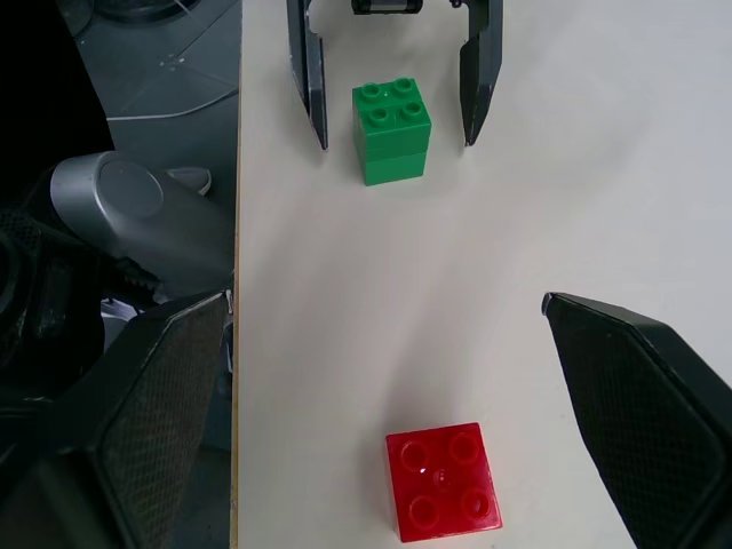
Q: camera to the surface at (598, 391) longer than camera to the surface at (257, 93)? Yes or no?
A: no
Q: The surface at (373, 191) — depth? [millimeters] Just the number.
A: 221
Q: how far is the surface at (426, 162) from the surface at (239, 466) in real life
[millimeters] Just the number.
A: 162
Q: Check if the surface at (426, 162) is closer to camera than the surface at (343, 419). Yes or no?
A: no
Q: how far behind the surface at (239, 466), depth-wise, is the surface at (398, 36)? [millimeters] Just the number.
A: 109
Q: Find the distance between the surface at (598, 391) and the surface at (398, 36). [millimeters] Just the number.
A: 253
